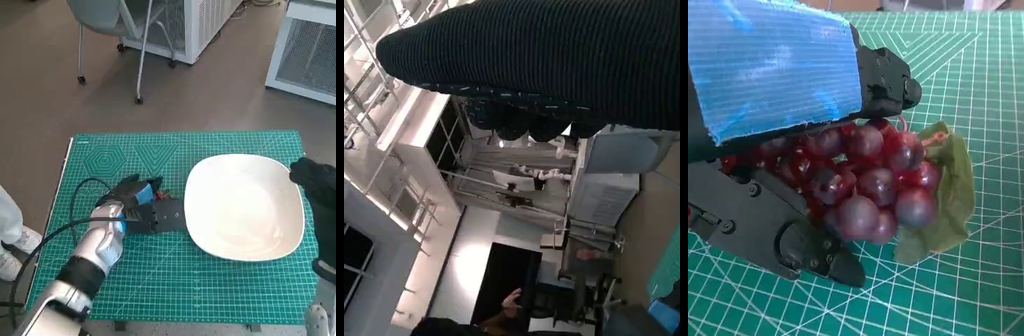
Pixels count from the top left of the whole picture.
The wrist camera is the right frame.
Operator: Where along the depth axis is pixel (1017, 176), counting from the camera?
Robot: About 0.158 metres
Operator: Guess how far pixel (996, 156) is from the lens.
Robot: About 0.167 metres
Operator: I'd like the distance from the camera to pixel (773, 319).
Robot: About 0.131 metres
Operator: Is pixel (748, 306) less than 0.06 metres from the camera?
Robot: No
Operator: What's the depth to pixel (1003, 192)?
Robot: About 0.153 metres
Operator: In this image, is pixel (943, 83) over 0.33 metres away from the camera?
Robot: No
